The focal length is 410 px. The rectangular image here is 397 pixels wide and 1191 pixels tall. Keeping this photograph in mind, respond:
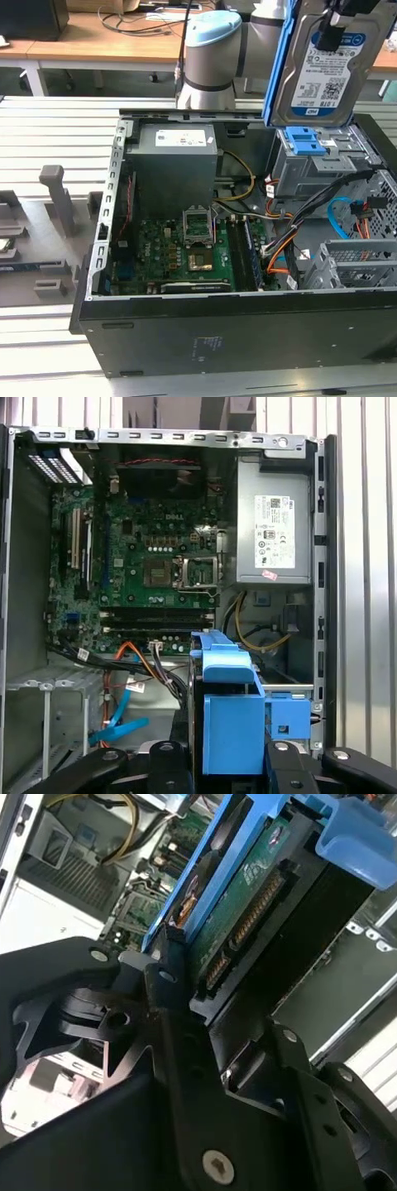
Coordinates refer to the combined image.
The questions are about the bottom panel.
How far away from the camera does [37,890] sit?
32.4 cm

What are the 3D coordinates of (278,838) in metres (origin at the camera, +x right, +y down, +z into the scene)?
(0.023, -0.045, 0.120)

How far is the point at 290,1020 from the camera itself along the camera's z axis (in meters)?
0.508

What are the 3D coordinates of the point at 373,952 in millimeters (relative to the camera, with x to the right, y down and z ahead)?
(179, -41, 424)

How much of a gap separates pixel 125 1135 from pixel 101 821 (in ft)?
1.422

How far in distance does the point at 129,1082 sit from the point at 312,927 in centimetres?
7.2

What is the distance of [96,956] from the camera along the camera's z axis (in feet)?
0.353

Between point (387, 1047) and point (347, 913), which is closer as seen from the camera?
point (347, 913)

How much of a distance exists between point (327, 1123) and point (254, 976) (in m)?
0.055

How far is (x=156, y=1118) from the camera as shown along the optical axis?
75mm

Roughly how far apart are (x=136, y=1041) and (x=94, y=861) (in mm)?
380

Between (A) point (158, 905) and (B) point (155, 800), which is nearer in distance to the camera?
(B) point (155, 800)

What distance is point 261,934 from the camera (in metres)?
0.124

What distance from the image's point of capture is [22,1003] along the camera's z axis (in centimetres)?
8.2

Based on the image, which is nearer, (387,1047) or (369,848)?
(369,848)

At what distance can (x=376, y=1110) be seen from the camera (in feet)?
0.358

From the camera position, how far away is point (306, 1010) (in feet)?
1.598

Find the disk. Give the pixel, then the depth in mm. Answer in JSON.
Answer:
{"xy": [248, 900], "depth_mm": 124}
